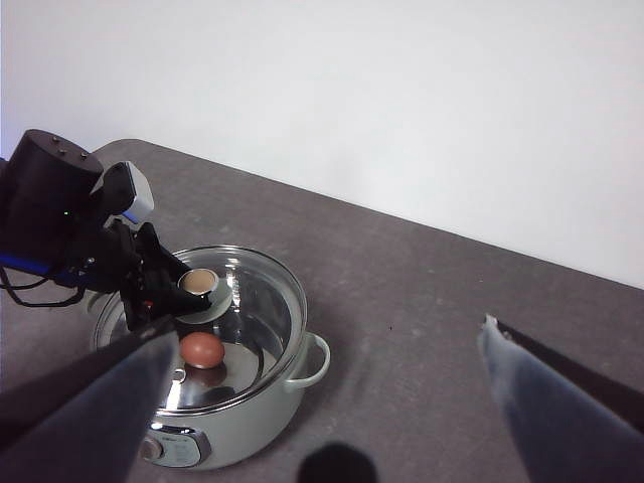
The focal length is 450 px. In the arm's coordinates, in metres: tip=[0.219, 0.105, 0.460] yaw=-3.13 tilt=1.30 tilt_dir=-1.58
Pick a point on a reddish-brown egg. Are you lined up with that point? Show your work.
Reddish-brown egg: pixel (202, 349)
Spot straight below the gripper: below the picture
Offset right in the picture: about -0.114 m
Offset up in the picture: about 0.264 m
Picture right, in the arm's axes = (cos(yaw), sin(yaw)) = (cos(-3.13), sin(-3.13)) = (-1.000, -0.012)
Picture up, in the arm's axes = (-sin(yaw), cos(yaw)) = (0.012, -1.000)
Move = offset right * picture right + offset up * picture up = -0.114 * (-1.000, -0.012) + 0.264 * (0.012, -1.000) = (0.117, -0.263) m
Target = tip + move = (0.219, 0.105) + (0.117, -0.263) = (0.336, -0.158) m
Distance to move = sqrt(0.117^2 + (-0.263)^2) = 0.288 m
Lined up (within 0.02 m)? 0.288 >= 0.02, so no
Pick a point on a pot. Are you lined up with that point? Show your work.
Pot: pixel (252, 423)
Spot straight below the gripper: below the picture
Offset right in the picture: about -0.043 m
Offset up in the picture: about 0.180 m
Picture right, in the arm's axes = (cos(yaw), sin(yaw)) = (cos(-3.13), sin(-3.13)) = (-1.000, -0.012)
Picture up, in the arm's axes = (-sin(yaw), cos(yaw)) = (0.012, -1.000)
Move = offset right * picture right + offset up * picture up = -0.043 * (-1.000, -0.012) + 0.180 * (0.012, -1.000) = (0.045, -0.179) m
Target = tip + move = (0.219, 0.105) + (0.045, -0.179) = (0.264, -0.074) m
Distance to move = sqrt(0.045^2 + (-0.179)^2) = 0.185 m
Lined up (within 0.02 m)? 0.185 >= 0.02, so no
